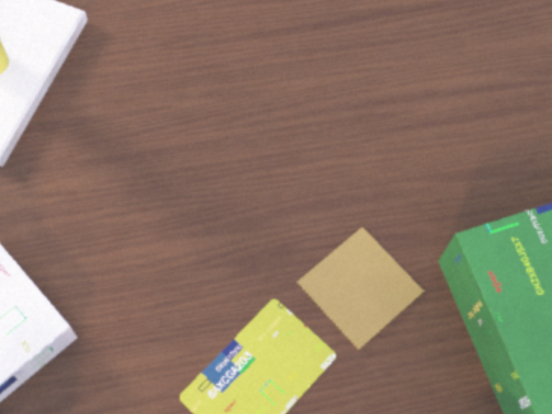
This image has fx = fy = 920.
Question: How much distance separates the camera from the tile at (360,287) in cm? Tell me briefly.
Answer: Looks like 59.1 cm.

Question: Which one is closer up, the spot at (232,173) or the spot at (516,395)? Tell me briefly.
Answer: I'd say the spot at (516,395).

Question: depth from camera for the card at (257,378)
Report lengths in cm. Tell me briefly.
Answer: 56.8 cm from the camera.

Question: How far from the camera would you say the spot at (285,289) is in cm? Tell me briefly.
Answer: Approximately 59.1 cm.

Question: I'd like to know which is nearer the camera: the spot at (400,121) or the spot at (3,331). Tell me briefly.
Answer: The spot at (3,331) is nearer the lens.

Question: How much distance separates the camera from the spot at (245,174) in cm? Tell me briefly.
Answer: About 61.9 cm from the camera.

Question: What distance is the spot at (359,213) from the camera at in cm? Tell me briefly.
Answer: Its depth is about 61.2 cm.

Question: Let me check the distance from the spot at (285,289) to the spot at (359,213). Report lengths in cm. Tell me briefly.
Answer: Straight line: 7.2 cm.

